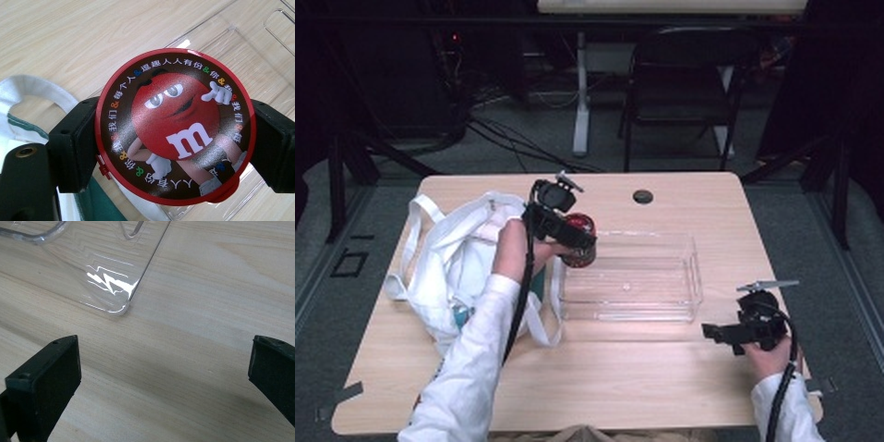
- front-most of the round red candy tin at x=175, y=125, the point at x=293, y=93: the round red candy tin at x=175, y=125
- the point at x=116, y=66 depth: 28 cm
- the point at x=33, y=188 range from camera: 5 cm
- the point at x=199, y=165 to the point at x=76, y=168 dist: 4 cm
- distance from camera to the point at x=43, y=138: 17 cm
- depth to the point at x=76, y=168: 7 cm
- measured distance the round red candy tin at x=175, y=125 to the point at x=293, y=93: 30 cm
